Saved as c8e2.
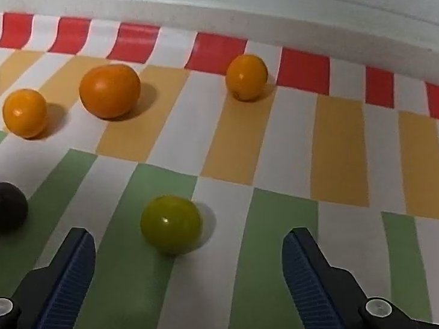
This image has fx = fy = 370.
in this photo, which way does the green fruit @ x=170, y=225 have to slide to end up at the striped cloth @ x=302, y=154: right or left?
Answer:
Right
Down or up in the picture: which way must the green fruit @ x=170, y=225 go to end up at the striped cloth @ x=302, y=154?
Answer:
Up
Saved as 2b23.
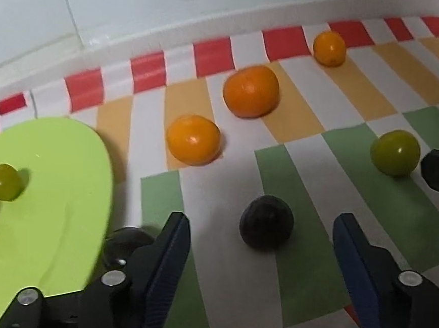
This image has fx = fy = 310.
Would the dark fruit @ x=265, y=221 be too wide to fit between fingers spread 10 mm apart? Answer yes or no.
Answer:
Yes
